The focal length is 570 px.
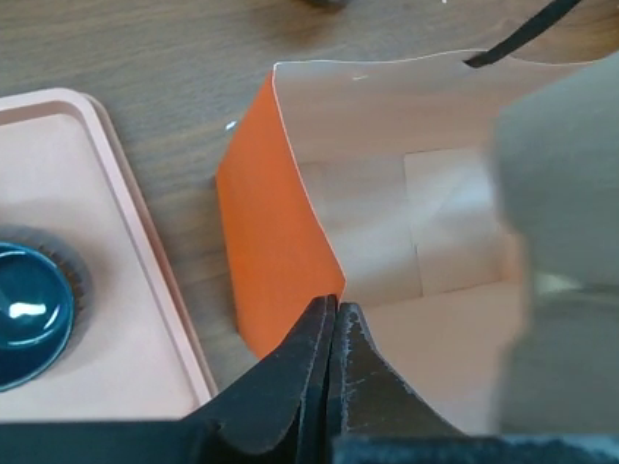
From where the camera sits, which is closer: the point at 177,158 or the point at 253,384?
the point at 253,384

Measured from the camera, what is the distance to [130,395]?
1.208 ft

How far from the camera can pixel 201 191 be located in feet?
1.286

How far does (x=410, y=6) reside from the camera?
42.4cm

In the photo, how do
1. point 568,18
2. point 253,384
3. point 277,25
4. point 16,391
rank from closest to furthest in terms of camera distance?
1. point 253,384
2. point 16,391
3. point 277,25
4. point 568,18

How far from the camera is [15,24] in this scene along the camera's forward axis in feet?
1.195

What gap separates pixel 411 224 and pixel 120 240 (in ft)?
0.650

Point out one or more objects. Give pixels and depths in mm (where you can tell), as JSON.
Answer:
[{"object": "orange bag", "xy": [274, 255]}, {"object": "table", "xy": [154, 6], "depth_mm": 382}]

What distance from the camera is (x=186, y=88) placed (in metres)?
0.388

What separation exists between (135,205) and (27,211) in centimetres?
6.0

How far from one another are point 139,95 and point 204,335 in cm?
16.4

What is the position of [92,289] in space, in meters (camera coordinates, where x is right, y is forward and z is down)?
(-0.130, 0.360, 0.034)

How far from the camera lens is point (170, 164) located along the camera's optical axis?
15.22 inches

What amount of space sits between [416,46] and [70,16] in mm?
238

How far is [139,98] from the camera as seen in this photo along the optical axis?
382mm

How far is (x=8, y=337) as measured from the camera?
1.129ft

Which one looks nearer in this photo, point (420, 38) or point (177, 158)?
point (177, 158)

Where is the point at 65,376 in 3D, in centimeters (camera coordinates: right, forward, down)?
(-14.6, 35.9, 8.7)
